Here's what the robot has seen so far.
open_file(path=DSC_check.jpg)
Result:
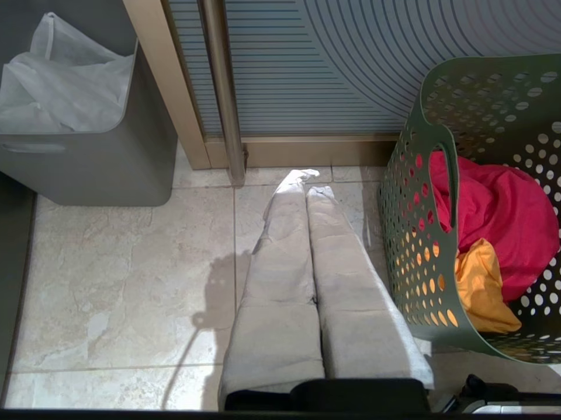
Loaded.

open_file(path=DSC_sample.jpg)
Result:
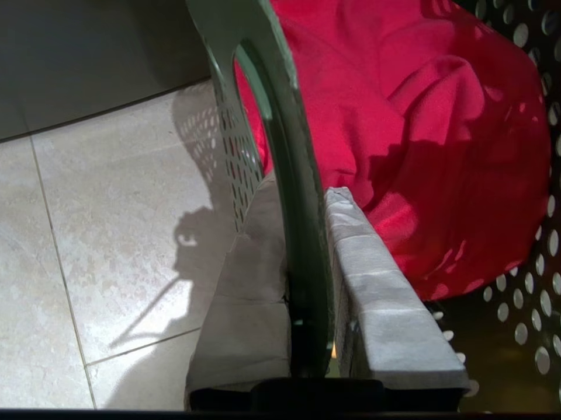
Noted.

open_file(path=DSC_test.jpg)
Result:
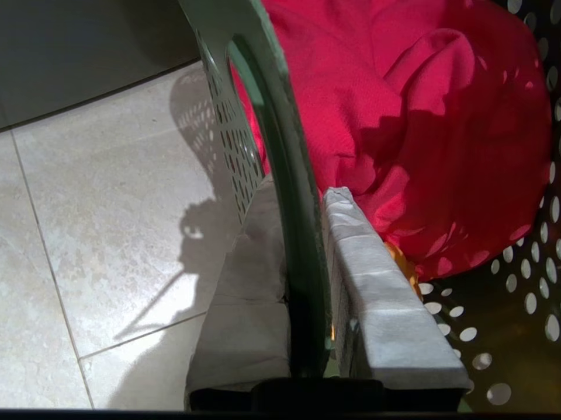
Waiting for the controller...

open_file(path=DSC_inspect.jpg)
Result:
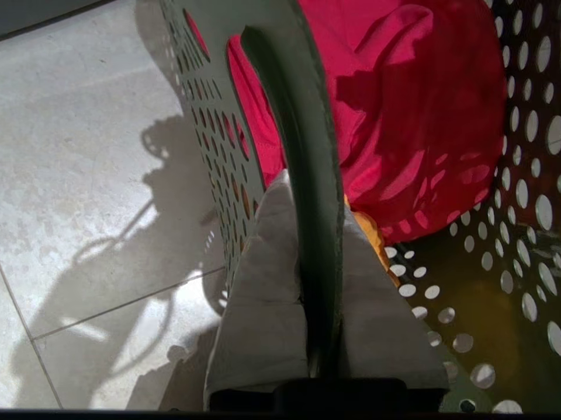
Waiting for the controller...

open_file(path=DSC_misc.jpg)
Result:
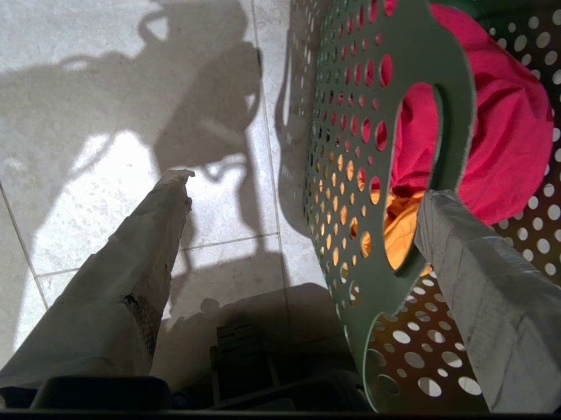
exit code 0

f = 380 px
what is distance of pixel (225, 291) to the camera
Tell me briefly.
From the lens, pixel (225, 291) is about 608 mm away.
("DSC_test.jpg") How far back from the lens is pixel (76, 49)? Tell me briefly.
The depth of pixel (76, 49) is 517 mm.
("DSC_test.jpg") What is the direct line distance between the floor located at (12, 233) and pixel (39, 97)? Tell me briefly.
The distance of the floor located at (12, 233) from pixel (39, 97) is about 230 mm.
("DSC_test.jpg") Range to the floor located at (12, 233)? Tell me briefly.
The floor located at (12, 233) appears at a camera distance of 617 mm.
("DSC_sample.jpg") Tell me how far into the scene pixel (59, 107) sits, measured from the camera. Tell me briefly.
The estimated depth of pixel (59, 107) from the camera is 601 mm.
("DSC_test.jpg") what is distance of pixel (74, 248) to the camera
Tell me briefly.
Pixel (74, 248) lies at roughly 627 mm from the camera.
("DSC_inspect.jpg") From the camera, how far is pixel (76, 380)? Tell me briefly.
The z-distance from the camera to pixel (76, 380) is 549 mm.
